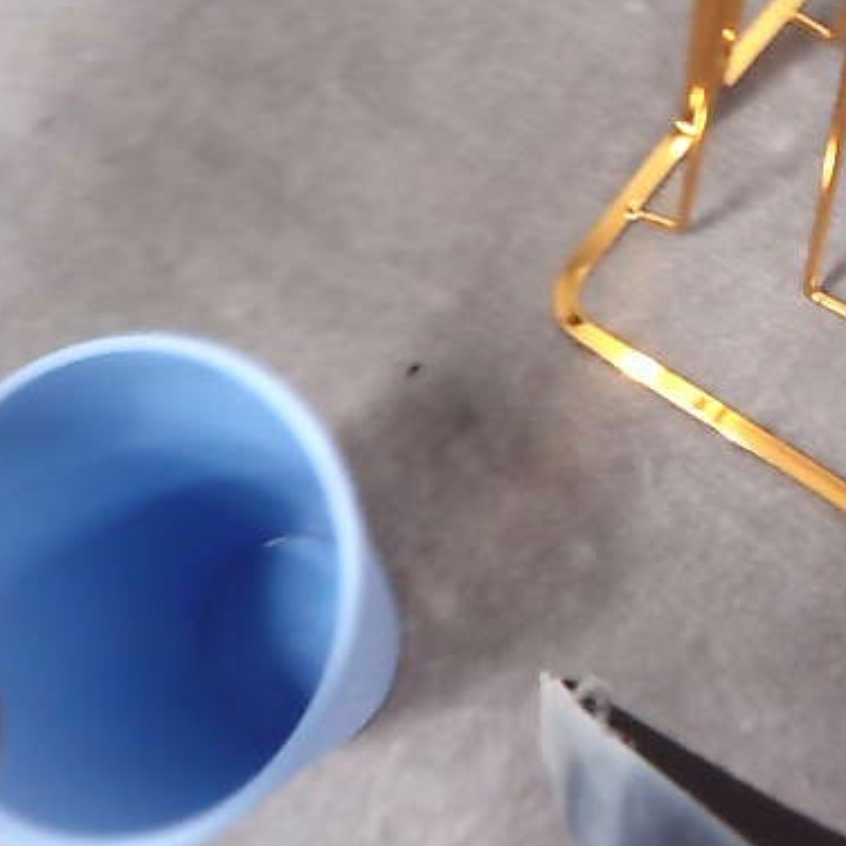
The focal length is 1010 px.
how far to the blue cup from the fingertips
a) 11.3 cm
b) 7.0 cm
c) 18.2 cm
a)

